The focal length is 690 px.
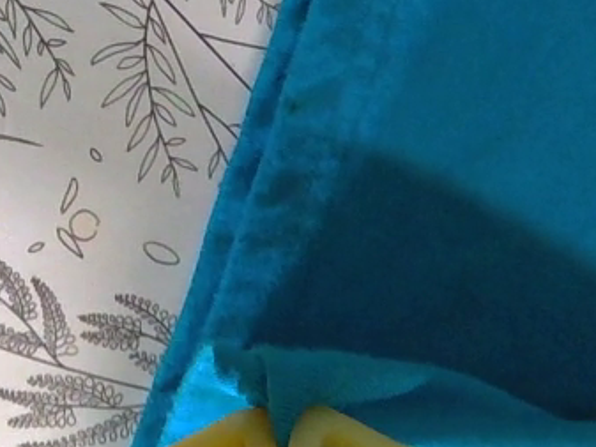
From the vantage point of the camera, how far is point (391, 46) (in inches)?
5.75

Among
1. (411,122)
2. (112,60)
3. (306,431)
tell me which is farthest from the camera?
(411,122)

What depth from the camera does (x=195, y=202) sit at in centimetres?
14.0

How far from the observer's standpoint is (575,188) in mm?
170

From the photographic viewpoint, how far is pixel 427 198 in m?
0.158

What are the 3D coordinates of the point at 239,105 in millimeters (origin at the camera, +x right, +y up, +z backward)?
(-12, 24, -139)

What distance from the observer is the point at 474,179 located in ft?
0.528

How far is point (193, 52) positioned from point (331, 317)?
66 millimetres

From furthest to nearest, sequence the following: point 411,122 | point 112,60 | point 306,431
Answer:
point 411,122, point 112,60, point 306,431

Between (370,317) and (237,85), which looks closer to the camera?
(237,85)

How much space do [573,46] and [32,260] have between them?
0.421 ft

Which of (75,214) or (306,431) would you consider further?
(75,214)

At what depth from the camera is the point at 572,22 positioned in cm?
15.8

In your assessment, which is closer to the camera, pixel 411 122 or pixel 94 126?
pixel 94 126

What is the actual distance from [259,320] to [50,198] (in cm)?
5.2

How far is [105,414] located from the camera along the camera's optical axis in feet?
0.471

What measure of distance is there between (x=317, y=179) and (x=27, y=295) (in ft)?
0.209

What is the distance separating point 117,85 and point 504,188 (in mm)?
92

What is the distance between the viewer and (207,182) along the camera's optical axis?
0.140 meters

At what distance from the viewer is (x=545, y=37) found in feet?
0.516

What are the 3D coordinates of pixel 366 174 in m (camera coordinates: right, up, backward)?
(0.015, 0.011, -0.152)

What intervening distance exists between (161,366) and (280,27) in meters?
0.075

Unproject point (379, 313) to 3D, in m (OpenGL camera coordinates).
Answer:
(0.019, -0.021, -0.162)
